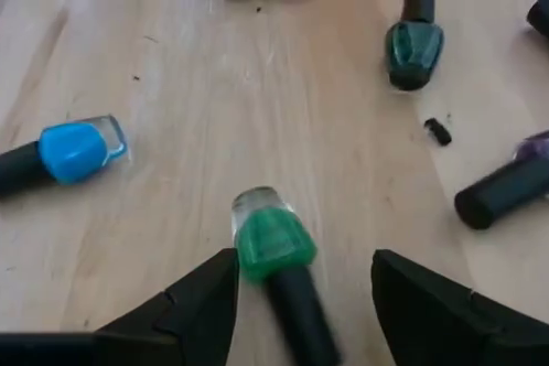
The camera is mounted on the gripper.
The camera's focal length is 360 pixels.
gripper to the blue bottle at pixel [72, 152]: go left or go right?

left

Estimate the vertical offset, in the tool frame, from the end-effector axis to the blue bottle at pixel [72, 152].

up 2.4 centimetres

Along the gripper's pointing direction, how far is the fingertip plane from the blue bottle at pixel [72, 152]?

4.3 centimetres

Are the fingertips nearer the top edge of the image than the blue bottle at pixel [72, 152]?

no

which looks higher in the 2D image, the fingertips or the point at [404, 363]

the fingertips

